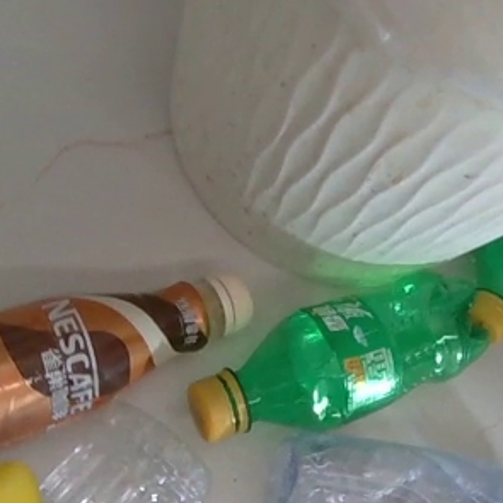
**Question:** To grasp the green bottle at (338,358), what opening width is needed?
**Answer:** Roughly 5.8 cm.

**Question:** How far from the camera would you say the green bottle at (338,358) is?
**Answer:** Roughly 31.9 cm.

